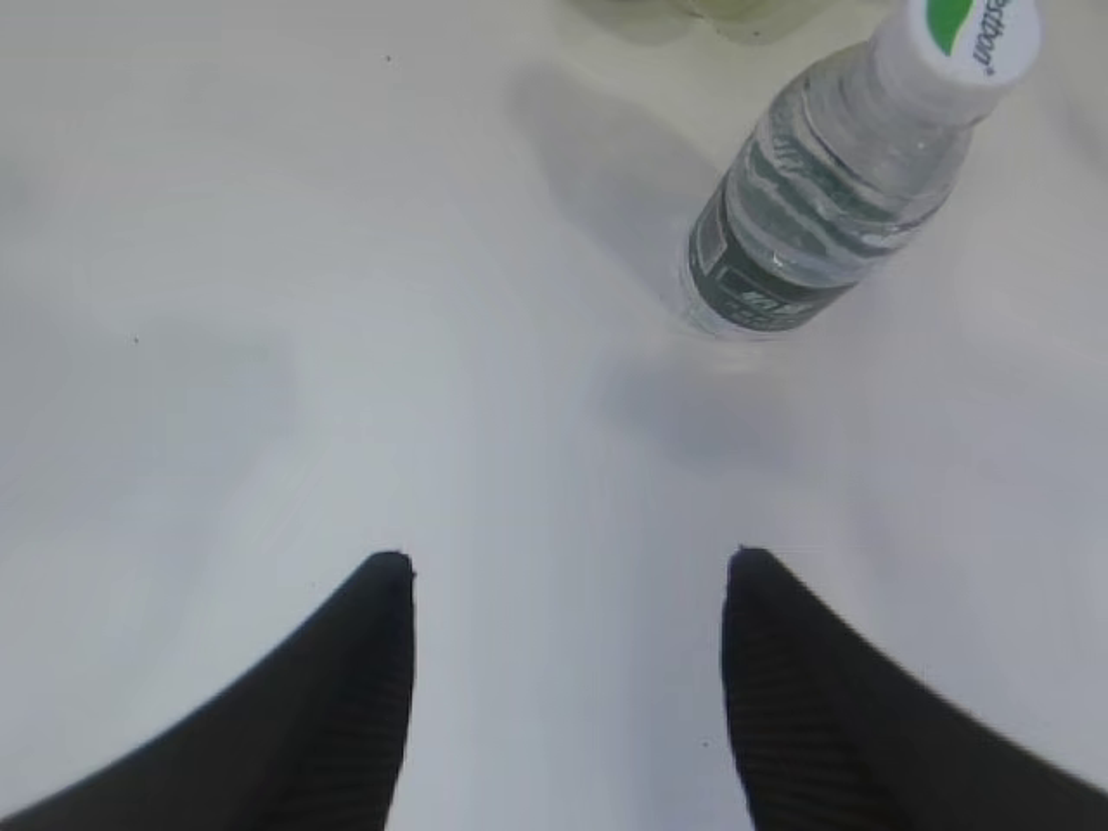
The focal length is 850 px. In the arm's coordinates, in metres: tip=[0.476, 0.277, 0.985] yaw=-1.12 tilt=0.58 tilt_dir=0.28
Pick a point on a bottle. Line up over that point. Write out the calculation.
Bottle: at (814, 208)
Going straight down, the gripper lands at: (504, 579)
Offset right in the image ≈ 0.081 m
Offset up in the image ≈ 0.104 m
Image right, in the arm's axes = (cos(yaw), sin(yaw)) = (cos(-1.12), sin(-1.12)) = (0.436, -0.900)
Image up, in the arm's axes = (-sin(yaw), cos(yaw)) = (0.900, 0.436)
Move = offset right × image right + offset up × image up = 0.081 × (0.436, -0.900) + 0.104 × (0.900, 0.436) = (0.129, -0.028) m
New position = tip + move = (0.476, 0.277) + (0.129, -0.028) = (0.605, 0.249) m
Length of the move = √(0.129² + (-0.028)²) = 0.132 m
Lined up already (within 0.02 m)? 0.132 ≥ 0.02, so no
